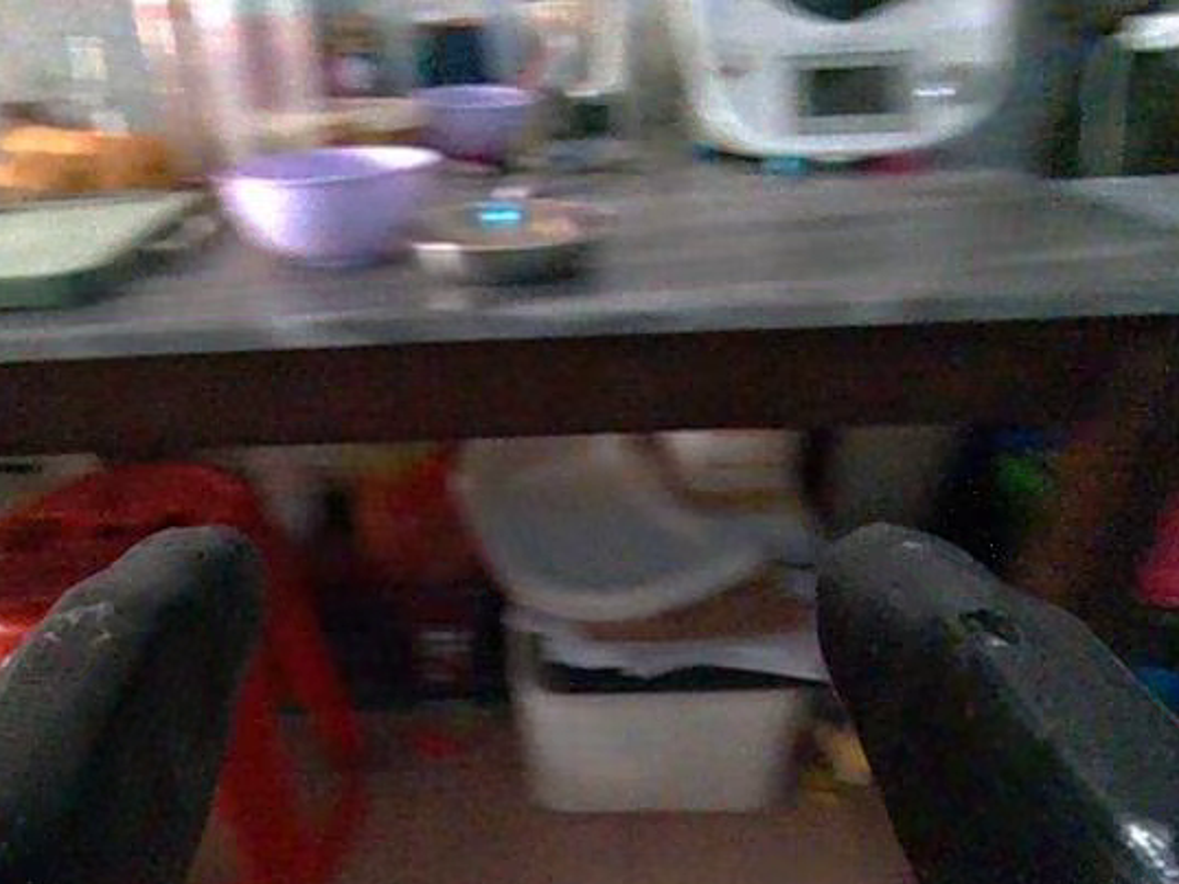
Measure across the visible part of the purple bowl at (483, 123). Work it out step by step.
True span ≈ 10.5 cm
Edges: (428, 123), (527, 123)
Apparent span = 527 - 428 = 99 px
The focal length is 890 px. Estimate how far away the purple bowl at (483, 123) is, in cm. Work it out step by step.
Distance = focal length · true span / apparent span = 890 · 10.5 / 99 = 94.4 cm
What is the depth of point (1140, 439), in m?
0.542
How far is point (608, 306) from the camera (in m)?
0.508
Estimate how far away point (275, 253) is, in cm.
62.2
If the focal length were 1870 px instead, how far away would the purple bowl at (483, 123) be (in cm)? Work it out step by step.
Distance = focal length · true span / apparent span = 1870 · 10.5 / 99 = 198.3 cm
